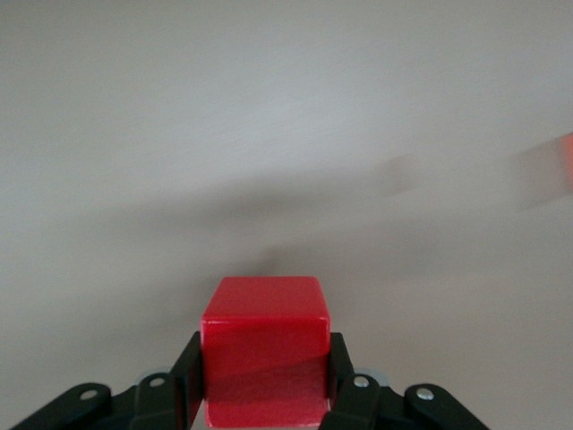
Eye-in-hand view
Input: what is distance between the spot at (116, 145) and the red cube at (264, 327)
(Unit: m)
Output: around 0.207m
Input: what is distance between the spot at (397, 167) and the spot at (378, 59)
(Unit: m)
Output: around 0.086m
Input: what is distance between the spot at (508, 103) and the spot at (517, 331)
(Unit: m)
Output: around 0.203m
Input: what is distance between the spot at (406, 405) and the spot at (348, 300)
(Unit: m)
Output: around 0.196m
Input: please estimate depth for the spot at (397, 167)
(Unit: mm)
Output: around 285mm
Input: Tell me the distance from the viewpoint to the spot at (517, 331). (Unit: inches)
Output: around 12.4in
